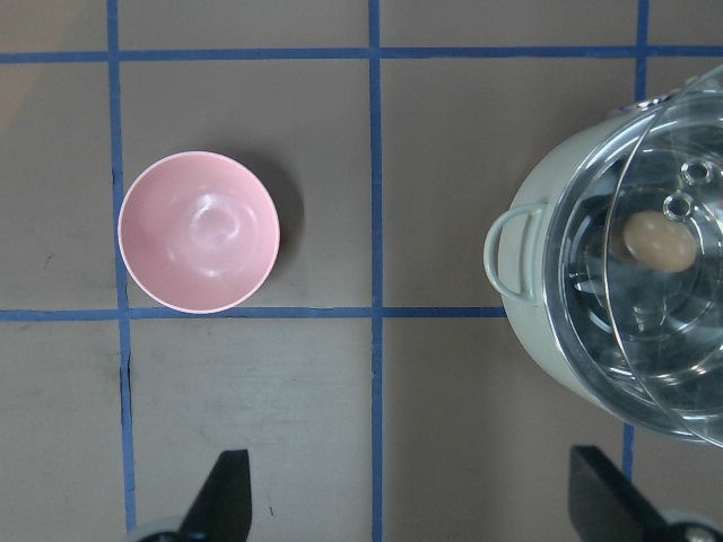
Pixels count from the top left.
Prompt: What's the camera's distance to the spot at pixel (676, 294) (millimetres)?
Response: Estimated at 405 millimetres.

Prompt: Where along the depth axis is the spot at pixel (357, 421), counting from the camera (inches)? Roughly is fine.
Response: Approximately 19 inches.

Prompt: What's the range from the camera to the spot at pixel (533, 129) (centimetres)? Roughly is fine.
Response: It's 47 centimetres away.

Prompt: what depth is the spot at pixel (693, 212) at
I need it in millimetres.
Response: The spot at pixel (693, 212) sits about 399 millimetres away.

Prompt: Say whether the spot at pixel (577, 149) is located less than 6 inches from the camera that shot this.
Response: nope

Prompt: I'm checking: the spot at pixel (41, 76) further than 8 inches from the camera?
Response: yep

